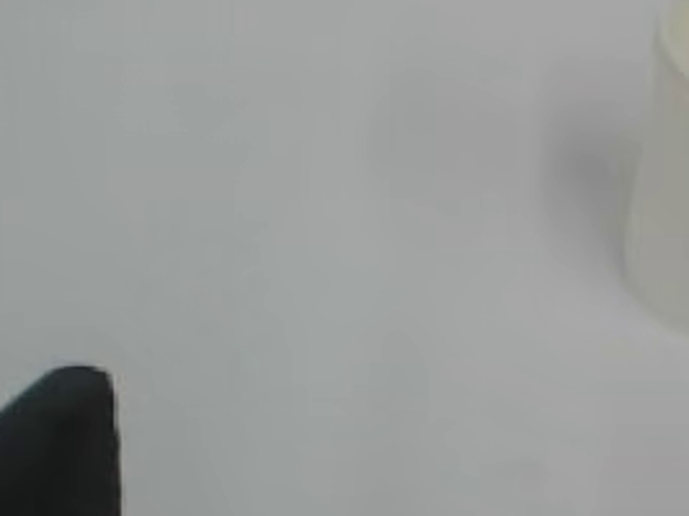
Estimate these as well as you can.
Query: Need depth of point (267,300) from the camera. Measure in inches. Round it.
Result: Its depth is about 13 inches.
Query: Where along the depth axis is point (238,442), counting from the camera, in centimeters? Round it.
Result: About 31 centimeters.
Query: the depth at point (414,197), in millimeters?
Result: Maybe 370 millimeters.
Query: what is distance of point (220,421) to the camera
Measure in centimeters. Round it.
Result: The depth is 31 centimeters.
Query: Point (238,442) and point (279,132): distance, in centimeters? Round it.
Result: Roughly 11 centimeters.
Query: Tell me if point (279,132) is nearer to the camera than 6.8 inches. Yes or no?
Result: no
